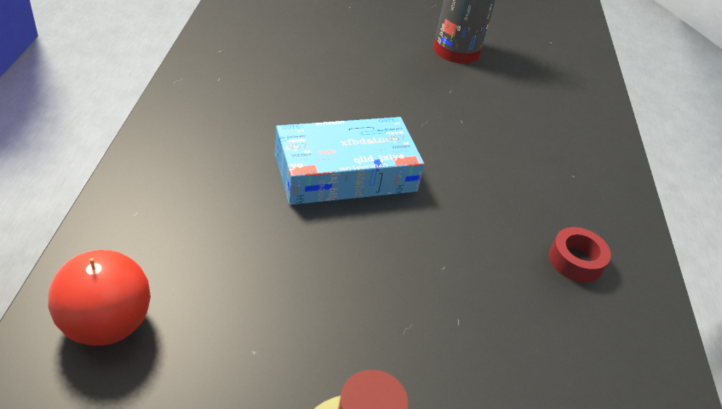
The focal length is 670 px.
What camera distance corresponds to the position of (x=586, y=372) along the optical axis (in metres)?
0.531

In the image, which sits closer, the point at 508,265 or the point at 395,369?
the point at 395,369

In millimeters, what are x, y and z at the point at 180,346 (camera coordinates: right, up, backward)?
(-136, -107, -502)

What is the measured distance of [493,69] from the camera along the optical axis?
2.749ft

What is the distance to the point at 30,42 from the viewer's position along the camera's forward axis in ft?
7.011

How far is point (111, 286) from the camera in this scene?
18.13 inches

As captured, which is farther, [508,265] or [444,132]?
[444,132]

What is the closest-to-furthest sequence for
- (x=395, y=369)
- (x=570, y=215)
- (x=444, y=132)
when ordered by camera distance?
(x=395, y=369) < (x=570, y=215) < (x=444, y=132)

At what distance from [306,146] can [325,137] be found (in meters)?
0.024

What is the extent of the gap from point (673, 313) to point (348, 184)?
0.310 meters

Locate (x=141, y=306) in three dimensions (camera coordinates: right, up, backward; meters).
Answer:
(-0.157, -0.073, -0.477)

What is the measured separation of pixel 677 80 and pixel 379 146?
223.3 cm

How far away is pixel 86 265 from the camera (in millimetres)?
466

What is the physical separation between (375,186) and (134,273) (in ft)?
0.808

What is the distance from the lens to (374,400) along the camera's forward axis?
0.294 metres

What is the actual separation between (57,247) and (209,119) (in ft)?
0.694

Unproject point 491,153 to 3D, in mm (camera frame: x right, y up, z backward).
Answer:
(140, 54, -716)

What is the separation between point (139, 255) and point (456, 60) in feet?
1.535

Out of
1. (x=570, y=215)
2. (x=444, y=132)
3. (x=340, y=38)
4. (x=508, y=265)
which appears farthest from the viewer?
(x=340, y=38)

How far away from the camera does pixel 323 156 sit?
2.038 feet

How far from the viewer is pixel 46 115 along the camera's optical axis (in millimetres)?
1913

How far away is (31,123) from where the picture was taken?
6.175ft

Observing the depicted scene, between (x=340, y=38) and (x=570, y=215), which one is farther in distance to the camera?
(x=340, y=38)
